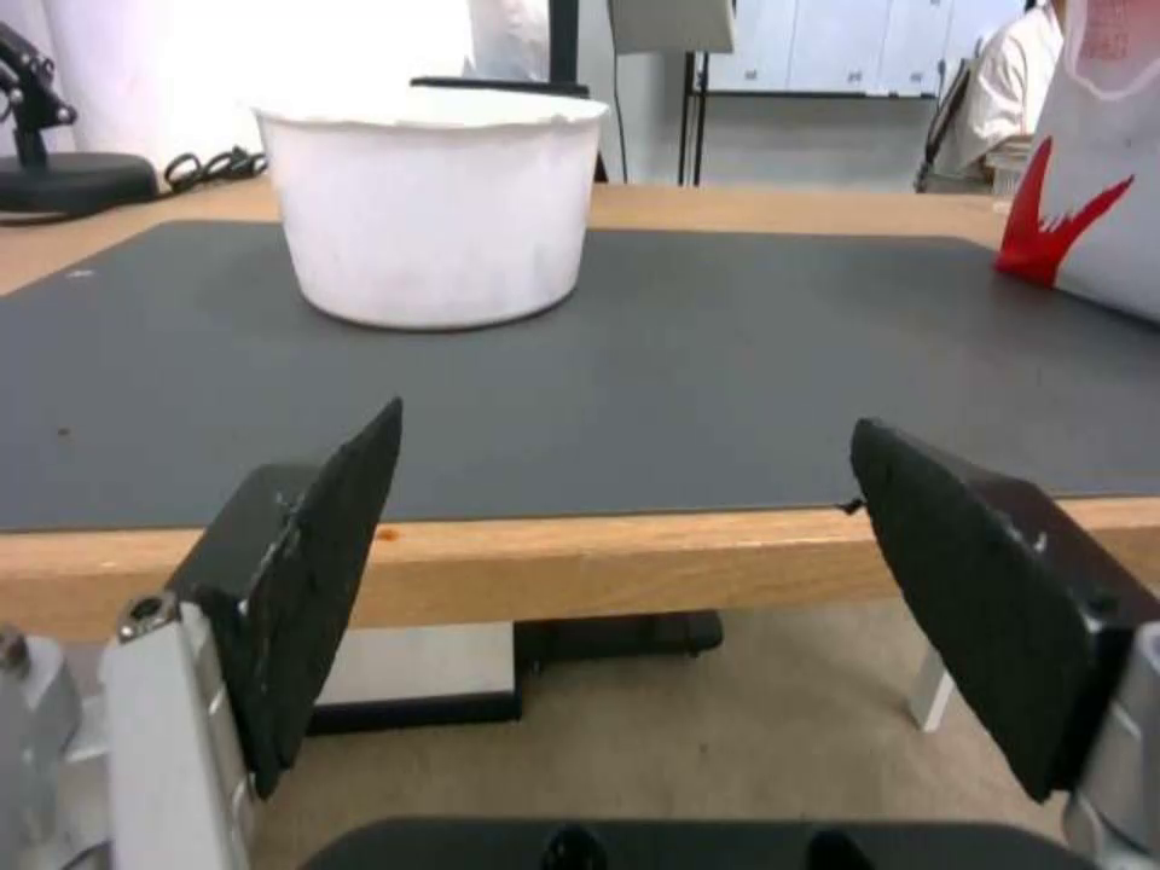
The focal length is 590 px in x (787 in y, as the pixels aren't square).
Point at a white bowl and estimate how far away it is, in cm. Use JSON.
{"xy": [436, 209], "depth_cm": 31.9}
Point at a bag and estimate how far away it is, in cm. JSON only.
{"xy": [1082, 231], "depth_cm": 43.6}
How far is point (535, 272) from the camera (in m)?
0.37
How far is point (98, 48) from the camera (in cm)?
70.0
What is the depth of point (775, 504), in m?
0.24
